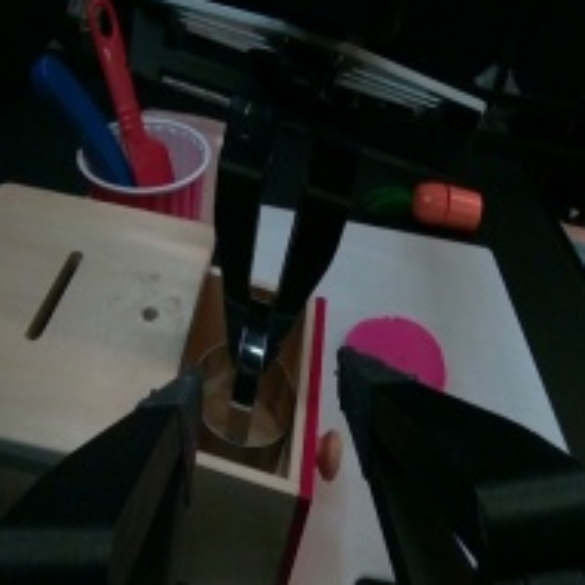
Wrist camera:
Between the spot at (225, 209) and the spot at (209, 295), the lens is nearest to the spot at (225, 209).
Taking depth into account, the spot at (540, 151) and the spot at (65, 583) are 708 mm apart.
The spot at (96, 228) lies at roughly 281 mm from the camera.
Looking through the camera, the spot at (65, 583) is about 66 mm away.
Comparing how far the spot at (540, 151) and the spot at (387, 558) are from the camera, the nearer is the spot at (387, 558).
